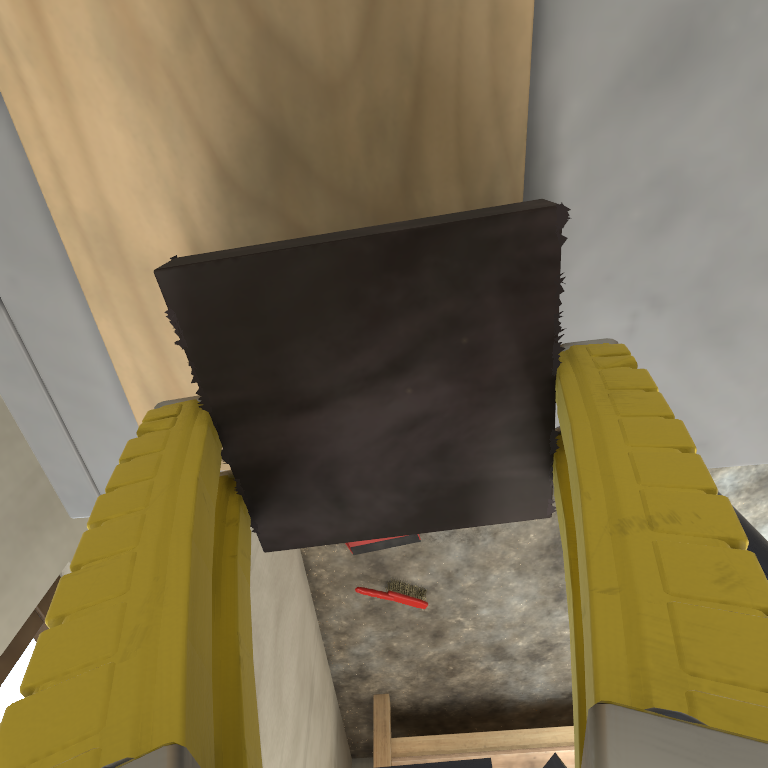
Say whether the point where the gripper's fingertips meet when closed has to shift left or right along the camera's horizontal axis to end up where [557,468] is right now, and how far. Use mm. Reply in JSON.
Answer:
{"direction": "right", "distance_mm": 49}

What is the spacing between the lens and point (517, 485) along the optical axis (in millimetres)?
144

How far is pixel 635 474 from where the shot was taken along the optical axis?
0.082 m

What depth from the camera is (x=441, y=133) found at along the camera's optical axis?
0.156 meters

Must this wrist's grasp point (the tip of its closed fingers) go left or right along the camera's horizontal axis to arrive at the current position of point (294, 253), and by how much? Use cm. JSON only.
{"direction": "left", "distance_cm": 2.3}

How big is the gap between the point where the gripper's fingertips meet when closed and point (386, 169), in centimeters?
9.3

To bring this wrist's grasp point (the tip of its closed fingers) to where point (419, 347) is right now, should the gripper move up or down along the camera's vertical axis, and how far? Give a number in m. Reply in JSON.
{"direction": "up", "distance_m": 0.025}

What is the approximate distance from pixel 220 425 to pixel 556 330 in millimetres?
98

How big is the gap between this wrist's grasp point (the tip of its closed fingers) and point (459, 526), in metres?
0.041

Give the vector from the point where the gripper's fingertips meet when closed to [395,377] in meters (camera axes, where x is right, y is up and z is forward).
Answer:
(0.001, 0.017, -0.021)

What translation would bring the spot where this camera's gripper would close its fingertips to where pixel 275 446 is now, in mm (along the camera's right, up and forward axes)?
(-34, -3, -11)

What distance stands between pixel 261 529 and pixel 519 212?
124mm

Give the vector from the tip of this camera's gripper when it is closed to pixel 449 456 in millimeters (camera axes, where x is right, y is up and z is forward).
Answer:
(18, -7, -8)

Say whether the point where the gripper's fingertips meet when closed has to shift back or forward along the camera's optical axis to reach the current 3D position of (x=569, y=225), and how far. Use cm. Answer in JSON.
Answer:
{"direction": "forward", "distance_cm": 4.2}

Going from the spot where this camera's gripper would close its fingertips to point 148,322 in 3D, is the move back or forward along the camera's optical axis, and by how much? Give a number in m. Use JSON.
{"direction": "forward", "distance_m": 0.040}

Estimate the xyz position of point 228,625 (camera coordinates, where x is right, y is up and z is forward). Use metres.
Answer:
(-0.036, -0.055, 0.103)

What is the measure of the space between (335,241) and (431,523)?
0.316 ft

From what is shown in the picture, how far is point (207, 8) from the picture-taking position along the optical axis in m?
0.138

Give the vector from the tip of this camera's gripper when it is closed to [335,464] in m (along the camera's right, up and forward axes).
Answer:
(-0.017, -0.010, -0.007)

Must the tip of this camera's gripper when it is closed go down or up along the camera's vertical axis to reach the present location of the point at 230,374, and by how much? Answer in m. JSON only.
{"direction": "up", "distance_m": 0.018}
